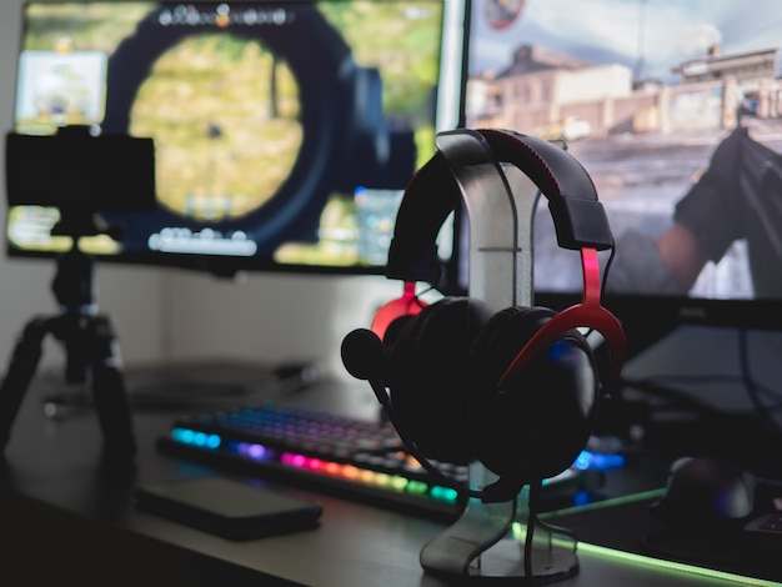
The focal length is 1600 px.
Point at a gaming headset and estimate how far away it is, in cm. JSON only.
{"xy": [484, 350], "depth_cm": 89.4}
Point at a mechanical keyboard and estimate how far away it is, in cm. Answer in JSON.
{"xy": [326, 457], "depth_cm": 121.4}
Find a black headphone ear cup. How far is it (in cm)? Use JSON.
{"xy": [530, 397], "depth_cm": 88.0}
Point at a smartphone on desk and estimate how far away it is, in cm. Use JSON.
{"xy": [227, 507], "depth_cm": 107.8}
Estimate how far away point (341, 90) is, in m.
1.563
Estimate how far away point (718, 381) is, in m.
1.496
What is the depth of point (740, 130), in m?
1.211
